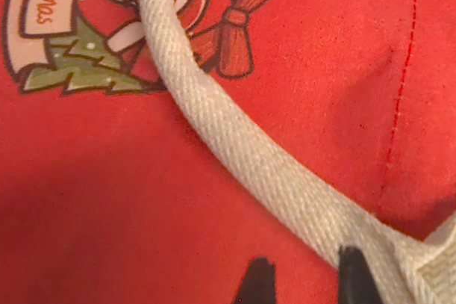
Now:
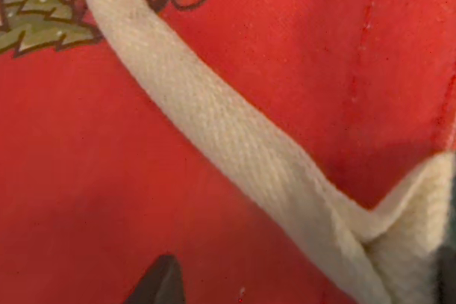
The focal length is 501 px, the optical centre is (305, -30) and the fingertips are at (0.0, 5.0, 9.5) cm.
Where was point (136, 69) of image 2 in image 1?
[202, 121]
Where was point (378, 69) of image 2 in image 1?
[409, 145]
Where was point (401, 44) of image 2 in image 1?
[426, 129]
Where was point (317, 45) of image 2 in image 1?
[353, 123]
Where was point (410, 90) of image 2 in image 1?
[435, 162]
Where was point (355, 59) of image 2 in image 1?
[389, 136]
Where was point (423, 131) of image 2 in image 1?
[449, 190]
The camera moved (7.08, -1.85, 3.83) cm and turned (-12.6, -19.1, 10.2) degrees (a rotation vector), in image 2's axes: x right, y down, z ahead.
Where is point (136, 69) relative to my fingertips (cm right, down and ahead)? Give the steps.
In image 1: (202, 121)
Lens distortion: small
With the camera's turn undone = (202, 121) rotated by (12.6, 19.1, -10.2) degrees = (389, 6)
Disparity in x = 389 - 136 = 253 px
Pixels from centre = 389 - 305 = 84 px
Depth = (focal length * move right - pixels from centre * move ahead) / disparity = (501 * 7.08 - 84 * 3.83) / 253 = (3547.08 - 321.72) / 253 = 3225.36 / 253 = 12.7 cm
Right of the camera ~ -4.3 cm
Down from the camera ~ 2.3 cm
Offset = (right, down, depth) - fingertips = (-4.3, 2.3, 12.7) - (0.0, 5.0, 9.5) = (-4.3, -2.7, 3.2) cm
Between the fingers? no
